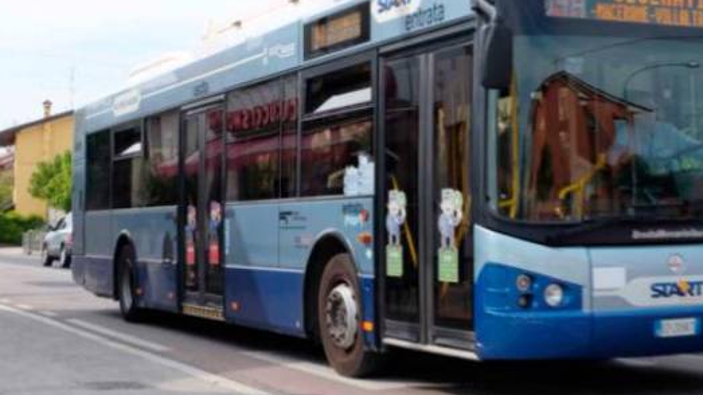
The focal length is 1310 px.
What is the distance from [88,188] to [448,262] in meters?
10.7

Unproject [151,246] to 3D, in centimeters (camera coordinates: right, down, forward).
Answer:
(-243, 59, 1601)

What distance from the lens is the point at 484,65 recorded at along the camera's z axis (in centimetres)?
833

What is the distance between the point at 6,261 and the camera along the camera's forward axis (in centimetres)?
4939

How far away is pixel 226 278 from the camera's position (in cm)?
1347

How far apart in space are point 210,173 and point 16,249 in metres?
66.7

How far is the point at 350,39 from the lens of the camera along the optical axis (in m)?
10.9

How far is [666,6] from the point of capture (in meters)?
9.15

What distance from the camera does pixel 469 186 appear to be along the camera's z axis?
8.94 meters

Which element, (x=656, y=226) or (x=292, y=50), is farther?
(x=292, y=50)

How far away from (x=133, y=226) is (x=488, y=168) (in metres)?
8.92

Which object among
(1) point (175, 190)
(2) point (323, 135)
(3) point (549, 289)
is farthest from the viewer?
(1) point (175, 190)

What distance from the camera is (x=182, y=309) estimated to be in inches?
588

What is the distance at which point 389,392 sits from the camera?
1011 cm

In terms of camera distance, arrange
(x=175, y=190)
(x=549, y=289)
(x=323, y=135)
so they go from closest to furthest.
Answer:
(x=549, y=289), (x=323, y=135), (x=175, y=190)

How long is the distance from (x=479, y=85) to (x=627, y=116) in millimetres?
1019

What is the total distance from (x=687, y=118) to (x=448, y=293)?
2.05 metres

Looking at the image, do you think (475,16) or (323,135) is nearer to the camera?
(475,16)

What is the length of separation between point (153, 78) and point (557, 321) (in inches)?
348

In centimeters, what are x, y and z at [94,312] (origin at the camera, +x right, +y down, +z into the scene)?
(-384, 172, 1976)

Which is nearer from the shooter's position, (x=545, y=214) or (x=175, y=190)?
(x=545, y=214)

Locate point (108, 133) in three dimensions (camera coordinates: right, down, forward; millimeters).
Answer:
(-3322, -873, 18008)

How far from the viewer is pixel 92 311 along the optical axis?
20076mm
